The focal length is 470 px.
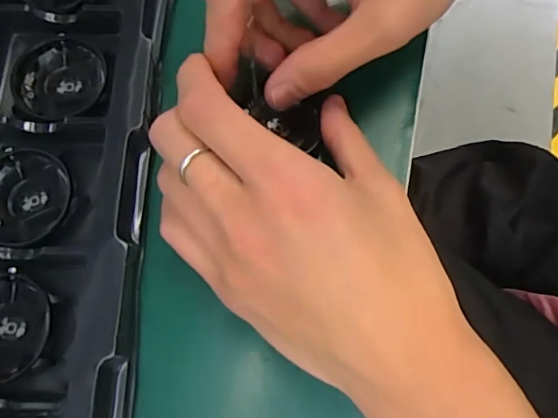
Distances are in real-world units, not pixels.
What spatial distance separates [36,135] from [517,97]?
111.1cm

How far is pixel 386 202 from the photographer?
0.19 metres

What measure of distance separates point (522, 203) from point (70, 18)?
0.32m

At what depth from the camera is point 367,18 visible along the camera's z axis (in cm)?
18.9

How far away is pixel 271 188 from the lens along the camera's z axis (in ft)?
0.52

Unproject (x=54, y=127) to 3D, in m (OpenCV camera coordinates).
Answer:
(-0.103, -0.038, 0.227)

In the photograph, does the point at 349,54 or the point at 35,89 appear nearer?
the point at 349,54

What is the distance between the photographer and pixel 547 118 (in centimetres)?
106.9

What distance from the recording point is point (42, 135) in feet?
0.75

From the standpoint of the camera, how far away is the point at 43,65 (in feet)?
0.80

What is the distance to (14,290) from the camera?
0.697ft

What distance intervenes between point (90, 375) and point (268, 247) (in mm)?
111

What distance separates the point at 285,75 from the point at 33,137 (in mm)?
122

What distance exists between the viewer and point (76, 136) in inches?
9.07

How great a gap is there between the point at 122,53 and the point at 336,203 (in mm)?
152

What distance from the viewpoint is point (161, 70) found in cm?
25.2

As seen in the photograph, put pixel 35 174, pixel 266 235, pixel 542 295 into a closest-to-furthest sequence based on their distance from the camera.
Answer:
pixel 266 235, pixel 35 174, pixel 542 295

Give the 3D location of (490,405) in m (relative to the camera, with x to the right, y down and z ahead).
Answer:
(0.076, 0.071, 0.164)

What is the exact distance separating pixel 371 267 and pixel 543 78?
1.13 m

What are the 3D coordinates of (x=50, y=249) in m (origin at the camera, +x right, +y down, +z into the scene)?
(-0.101, 0.018, 0.217)

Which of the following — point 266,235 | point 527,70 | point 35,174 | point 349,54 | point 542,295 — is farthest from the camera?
point 527,70

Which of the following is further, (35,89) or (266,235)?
(35,89)

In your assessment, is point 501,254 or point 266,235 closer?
point 266,235
